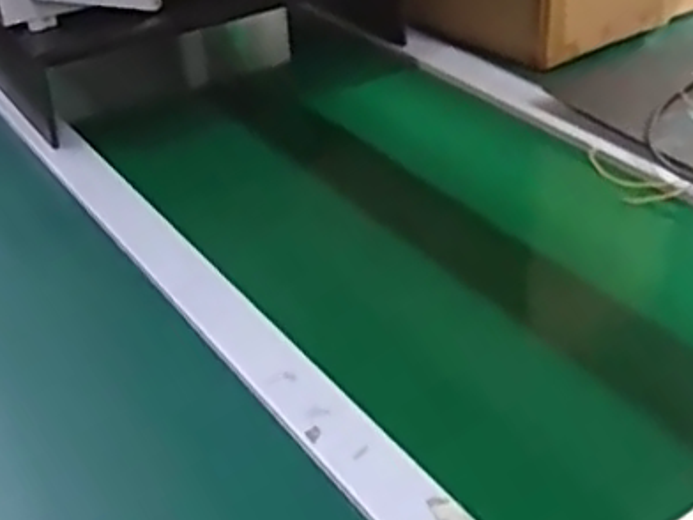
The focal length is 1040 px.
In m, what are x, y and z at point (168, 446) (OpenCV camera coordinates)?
(-0.144, 0.151, 0.842)

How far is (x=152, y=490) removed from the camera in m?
0.835

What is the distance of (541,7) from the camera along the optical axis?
1152 mm

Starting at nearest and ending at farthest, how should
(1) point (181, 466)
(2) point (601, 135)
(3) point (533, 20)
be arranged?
(1) point (181, 466) → (2) point (601, 135) → (3) point (533, 20)

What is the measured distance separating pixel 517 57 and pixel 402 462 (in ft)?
2.134

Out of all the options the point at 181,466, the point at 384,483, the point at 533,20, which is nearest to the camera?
the point at 384,483

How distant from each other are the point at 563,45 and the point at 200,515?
0.661 metres

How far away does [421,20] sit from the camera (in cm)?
125.9

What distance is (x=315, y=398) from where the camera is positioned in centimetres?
73.1

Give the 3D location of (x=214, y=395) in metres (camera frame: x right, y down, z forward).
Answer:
(-0.107, 0.110, 0.845)

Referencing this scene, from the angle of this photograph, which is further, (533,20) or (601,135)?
(533,20)

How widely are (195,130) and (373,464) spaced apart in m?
0.637

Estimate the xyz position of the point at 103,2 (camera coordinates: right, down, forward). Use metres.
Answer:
(-0.253, -0.268, 1.078)

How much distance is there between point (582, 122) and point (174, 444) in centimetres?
52.7

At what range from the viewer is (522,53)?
3.884 ft

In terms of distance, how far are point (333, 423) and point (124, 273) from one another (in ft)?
0.957

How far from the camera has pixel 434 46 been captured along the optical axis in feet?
4.099

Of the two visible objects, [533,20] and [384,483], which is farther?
[533,20]

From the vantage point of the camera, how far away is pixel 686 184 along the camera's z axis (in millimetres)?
943

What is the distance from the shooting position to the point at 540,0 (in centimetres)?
114.4

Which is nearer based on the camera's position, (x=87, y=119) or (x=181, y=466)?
(x=181, y=466)

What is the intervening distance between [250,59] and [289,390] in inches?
34.47

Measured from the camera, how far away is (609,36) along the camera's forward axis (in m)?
1.213
